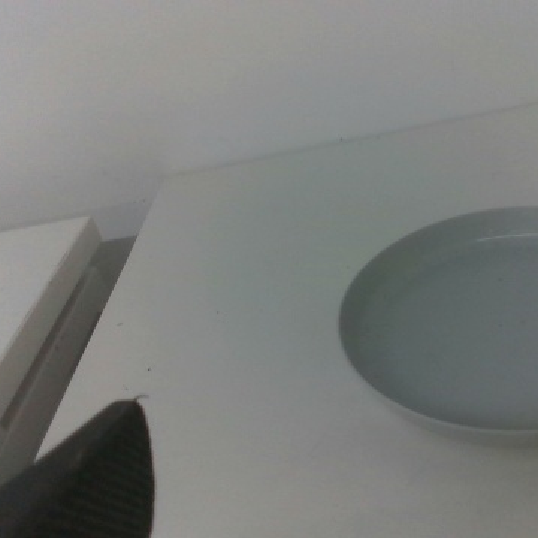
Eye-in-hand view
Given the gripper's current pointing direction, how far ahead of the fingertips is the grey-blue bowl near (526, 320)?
Something like 9.1 in.
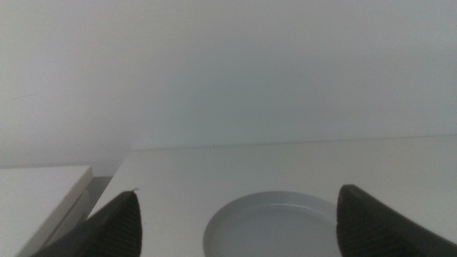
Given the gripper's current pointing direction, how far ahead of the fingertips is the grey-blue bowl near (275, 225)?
Something like 9.8 in.
